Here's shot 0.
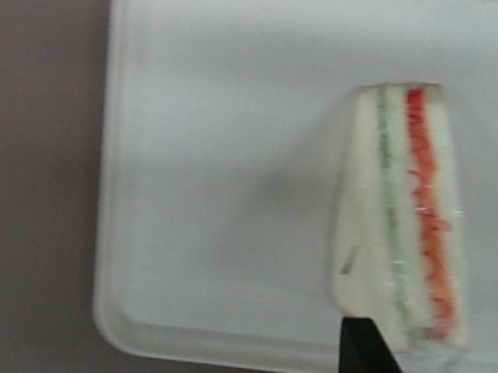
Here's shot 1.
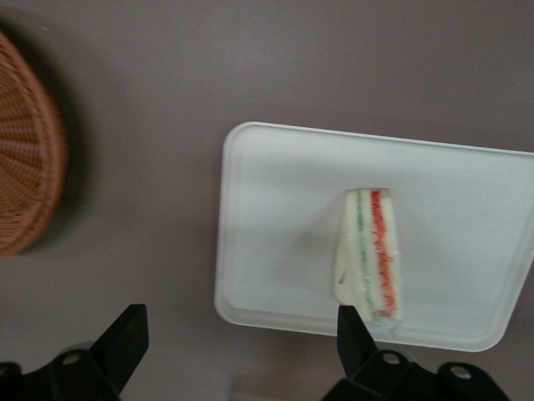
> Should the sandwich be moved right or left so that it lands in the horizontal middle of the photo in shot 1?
left
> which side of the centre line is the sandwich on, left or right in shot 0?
right
